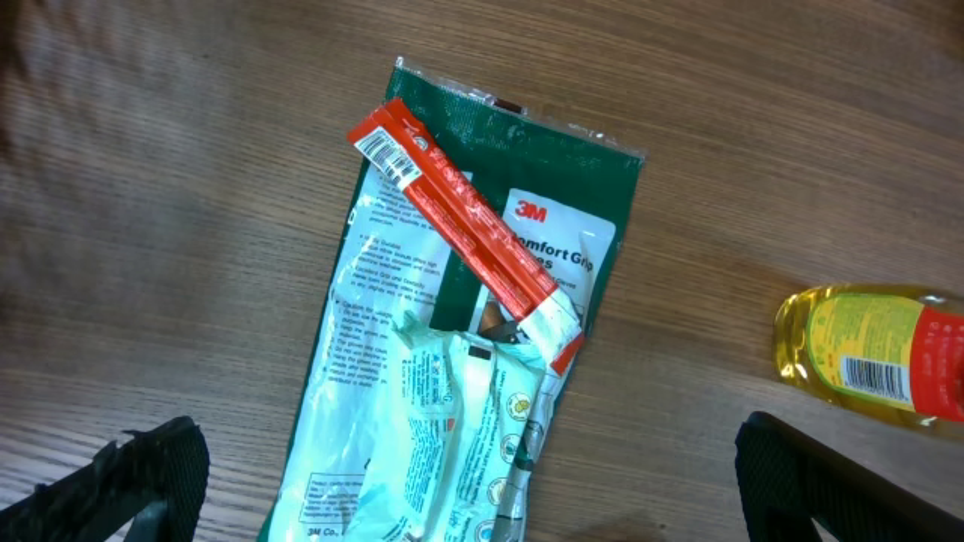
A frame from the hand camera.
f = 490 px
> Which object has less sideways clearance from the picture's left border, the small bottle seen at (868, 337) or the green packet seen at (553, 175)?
the green packet
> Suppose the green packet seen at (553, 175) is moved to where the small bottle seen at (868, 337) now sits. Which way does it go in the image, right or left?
right
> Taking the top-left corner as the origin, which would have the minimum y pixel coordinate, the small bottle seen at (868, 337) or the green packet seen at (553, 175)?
the green packet
